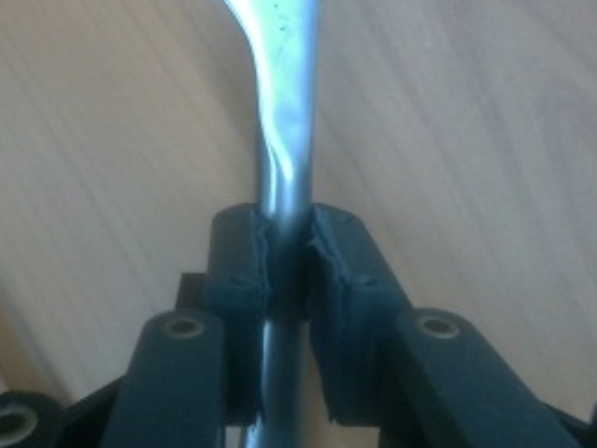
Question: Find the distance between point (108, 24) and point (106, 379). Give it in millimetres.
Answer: 92 mm

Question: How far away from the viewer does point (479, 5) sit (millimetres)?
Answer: 124 mm

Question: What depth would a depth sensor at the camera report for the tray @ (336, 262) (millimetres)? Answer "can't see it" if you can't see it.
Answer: can't see it

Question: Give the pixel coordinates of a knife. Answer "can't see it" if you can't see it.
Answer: (281, 80)

